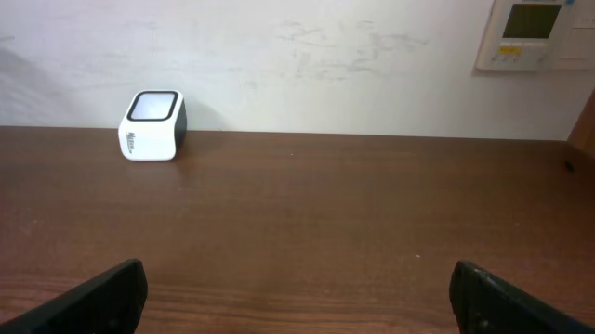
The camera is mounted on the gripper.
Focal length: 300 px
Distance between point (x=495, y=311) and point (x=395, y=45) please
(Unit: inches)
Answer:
Approx. 21.8 inches.
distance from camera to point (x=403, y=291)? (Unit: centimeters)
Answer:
Approx. 29.4 centimeters.
